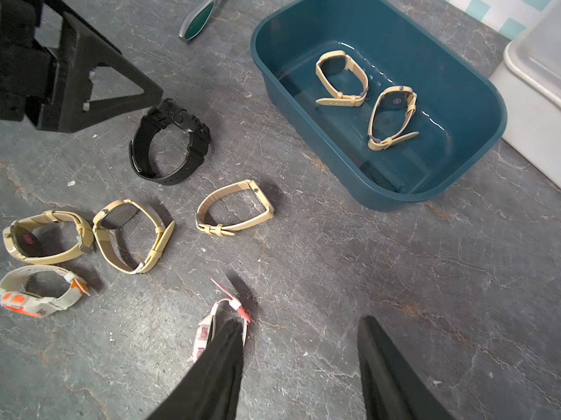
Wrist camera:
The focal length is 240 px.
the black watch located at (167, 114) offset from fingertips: Left by 5.4in, up by 2.3in and forward by 7.5in.
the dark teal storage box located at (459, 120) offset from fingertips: Right by 6.8in, up by 2.0in and forward by 8.2in.
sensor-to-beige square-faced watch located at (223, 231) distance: 9.0in.
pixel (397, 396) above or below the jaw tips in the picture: Below.
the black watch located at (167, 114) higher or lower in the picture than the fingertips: Higher.
